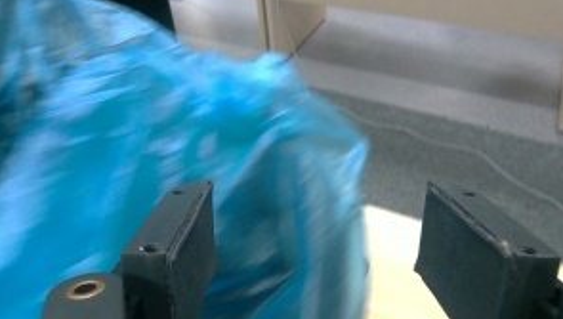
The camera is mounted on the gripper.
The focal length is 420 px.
Can you measure the spot at pixel <296, 16> to the spot at pixel <479, 86>?
[A] 0.85 m
[B] 1.35 m
[C] 2.15 m
[D] 3.41 m
Answer:
[A] 0.85 m
distance camera the spot at pixel <178, 27>
[A] 2.27 m
[B] 1.61 m
Answer:
[A] 2.27 m
So how far is the spot at pixel <149, 256> from the spot at pixel <533, 146>?
[A] 1.14 m
[B] 1.64 m
Answer:
[B] 1.64 m
